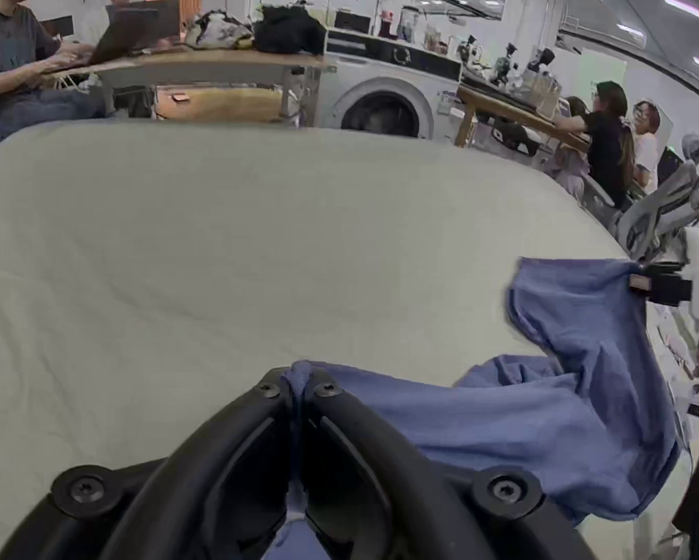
- farther of the surface at (422, 116) and the surface at (274, 37): The surface at (422, 116)
- more distant: the surface at (412, 153) or the surface at (475, 143): The surface at (475, 143)
- camera distance the surface at (519, 154) minus the surface at (524, 246): 294 cm
- sensor-to-surface at (374, 284) distance: 36 cm
